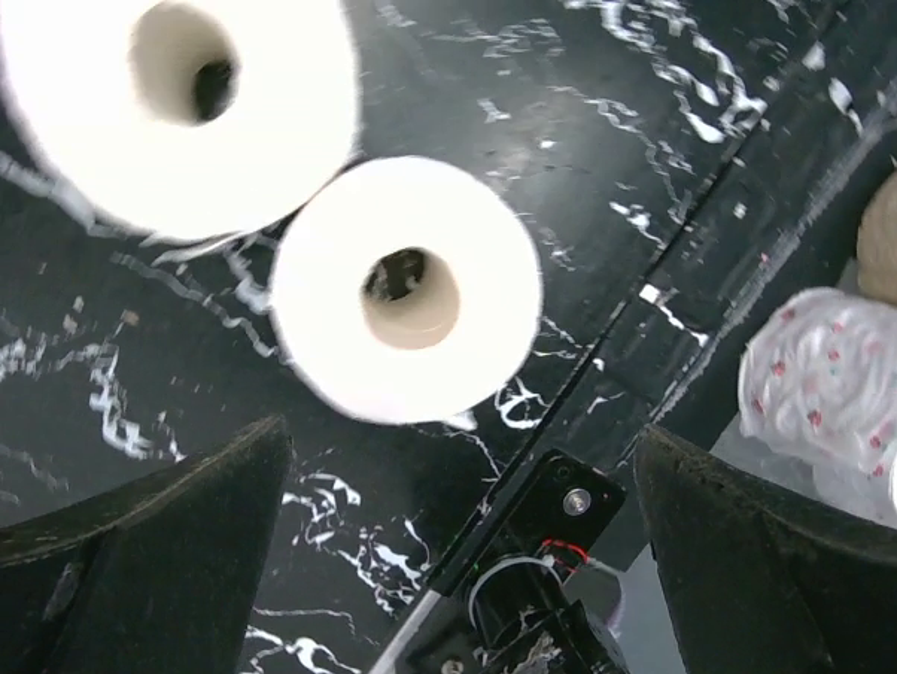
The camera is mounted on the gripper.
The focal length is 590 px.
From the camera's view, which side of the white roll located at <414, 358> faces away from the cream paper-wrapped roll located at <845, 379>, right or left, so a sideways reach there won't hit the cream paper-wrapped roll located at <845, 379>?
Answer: Left.
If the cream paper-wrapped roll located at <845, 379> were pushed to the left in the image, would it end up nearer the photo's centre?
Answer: Yes.
